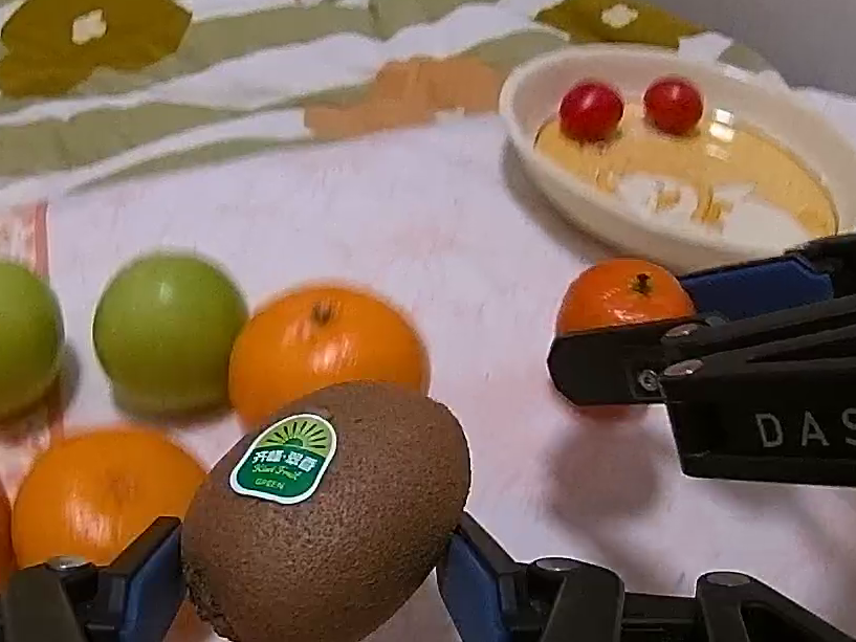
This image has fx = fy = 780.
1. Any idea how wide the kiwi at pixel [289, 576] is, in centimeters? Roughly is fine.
Somewhere near 4 cm.
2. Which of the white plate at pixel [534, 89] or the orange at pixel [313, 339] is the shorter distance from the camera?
Going with the orange.
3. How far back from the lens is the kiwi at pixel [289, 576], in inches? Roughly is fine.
5 in from the camera.
